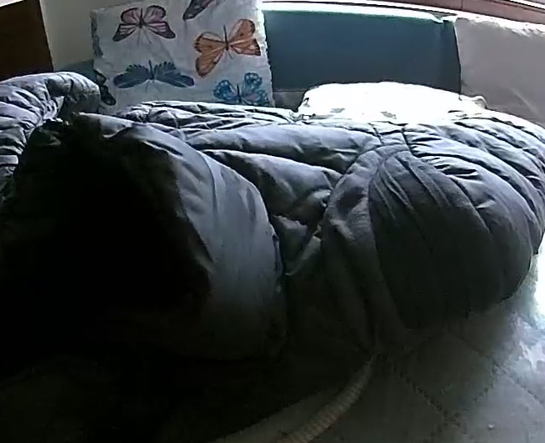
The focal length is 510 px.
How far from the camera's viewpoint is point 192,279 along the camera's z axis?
0.16 meters

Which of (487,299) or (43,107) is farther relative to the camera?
(43,107)

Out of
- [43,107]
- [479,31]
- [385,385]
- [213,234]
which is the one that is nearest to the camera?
[213,234]

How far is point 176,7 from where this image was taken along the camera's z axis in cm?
172.6

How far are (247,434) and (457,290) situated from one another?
116 mm

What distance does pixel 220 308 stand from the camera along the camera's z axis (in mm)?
161

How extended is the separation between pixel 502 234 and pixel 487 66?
165.7 cm

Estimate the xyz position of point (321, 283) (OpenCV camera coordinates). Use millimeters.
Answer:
(21, 26, 214)

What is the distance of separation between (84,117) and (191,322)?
88 millimetres

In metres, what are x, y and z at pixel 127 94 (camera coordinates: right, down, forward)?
(-0.514, -0.486, 1.805)

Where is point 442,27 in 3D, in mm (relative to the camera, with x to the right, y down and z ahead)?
(608, -724, 1694)

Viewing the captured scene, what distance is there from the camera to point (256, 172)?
0.769 ft

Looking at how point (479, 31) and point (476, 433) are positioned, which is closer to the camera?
point (476, 433)

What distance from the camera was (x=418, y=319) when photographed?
0.736 ft

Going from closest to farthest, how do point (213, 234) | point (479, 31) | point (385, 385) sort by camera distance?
point (213, 234)
point (385, 385)
point (479, 31)

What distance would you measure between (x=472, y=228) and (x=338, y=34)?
169.7cm

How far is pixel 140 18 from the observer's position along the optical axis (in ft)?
5.71

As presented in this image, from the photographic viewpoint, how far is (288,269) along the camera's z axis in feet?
0.70

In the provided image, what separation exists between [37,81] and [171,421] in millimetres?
461

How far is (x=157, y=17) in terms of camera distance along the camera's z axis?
173.5 cm

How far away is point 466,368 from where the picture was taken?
0.26 meters

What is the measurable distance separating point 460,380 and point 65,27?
2098 millimetres

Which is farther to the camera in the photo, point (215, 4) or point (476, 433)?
point (215, 4)
